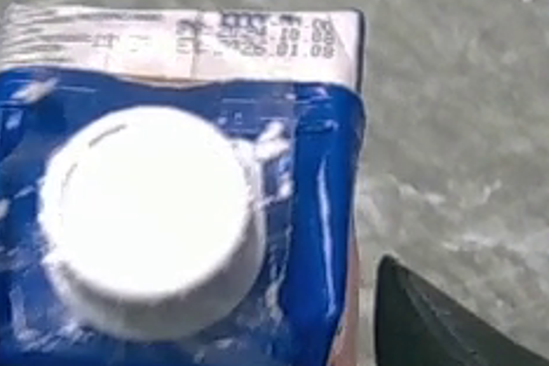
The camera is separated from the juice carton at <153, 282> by 124 mm.
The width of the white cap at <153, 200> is 32 mm.
